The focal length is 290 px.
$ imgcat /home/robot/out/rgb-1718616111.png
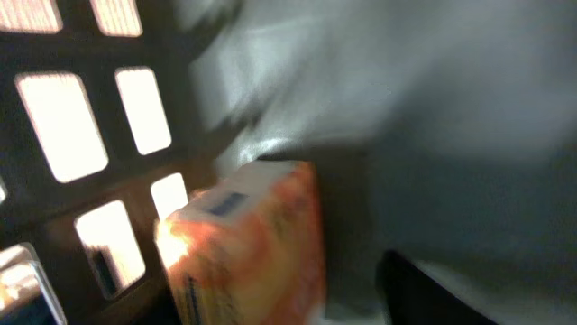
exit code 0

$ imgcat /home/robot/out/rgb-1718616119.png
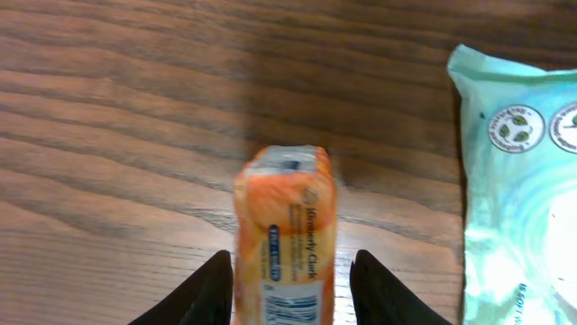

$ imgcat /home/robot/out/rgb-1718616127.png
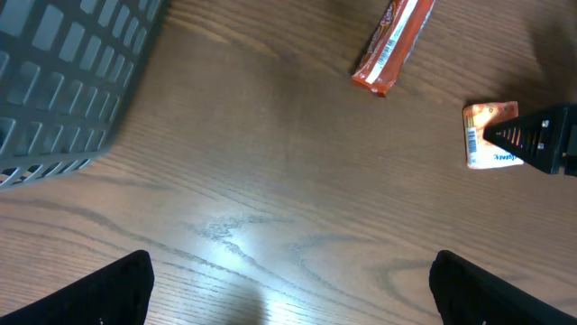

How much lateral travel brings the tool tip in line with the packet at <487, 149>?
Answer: 23.0 centimetres right, roughly.
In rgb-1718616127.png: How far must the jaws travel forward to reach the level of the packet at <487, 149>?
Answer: About 24.1 centimetres.
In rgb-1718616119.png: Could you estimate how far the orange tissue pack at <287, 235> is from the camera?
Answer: The camera is 7.3 centimetres from the orange tissue pack at <287, 235>.
